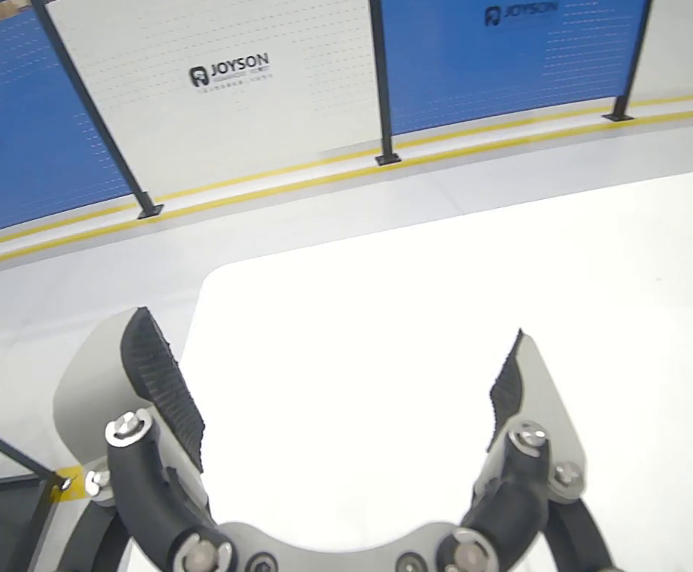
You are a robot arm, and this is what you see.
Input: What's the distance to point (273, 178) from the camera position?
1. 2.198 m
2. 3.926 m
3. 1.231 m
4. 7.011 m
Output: 1. 2.198 m
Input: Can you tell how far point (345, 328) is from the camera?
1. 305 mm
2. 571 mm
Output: 1. 305 mm
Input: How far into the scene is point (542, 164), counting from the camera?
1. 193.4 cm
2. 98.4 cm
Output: 1. 193.4 cm
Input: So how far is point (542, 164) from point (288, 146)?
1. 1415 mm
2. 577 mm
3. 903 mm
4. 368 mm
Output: 1. 1415 mm
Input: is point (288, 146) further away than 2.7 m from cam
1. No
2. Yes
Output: 1. No
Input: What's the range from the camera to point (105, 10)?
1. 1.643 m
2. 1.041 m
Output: 1. 1.643 m
